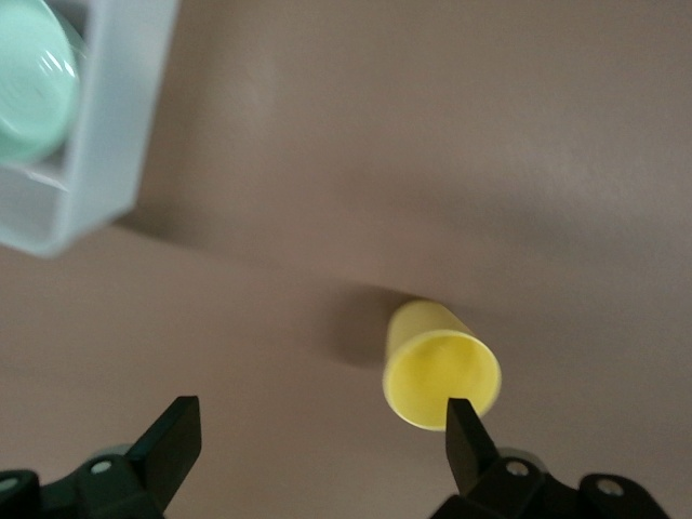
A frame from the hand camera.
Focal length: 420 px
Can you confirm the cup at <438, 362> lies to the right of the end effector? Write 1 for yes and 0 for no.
1

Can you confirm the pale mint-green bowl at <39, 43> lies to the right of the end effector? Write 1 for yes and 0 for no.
0

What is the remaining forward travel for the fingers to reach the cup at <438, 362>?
roughly 173 millimeters

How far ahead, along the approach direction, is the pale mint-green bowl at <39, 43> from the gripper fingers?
roughly 152 millimeters

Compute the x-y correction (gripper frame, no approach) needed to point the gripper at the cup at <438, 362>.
right 82 millimeters; down 33 millimeters

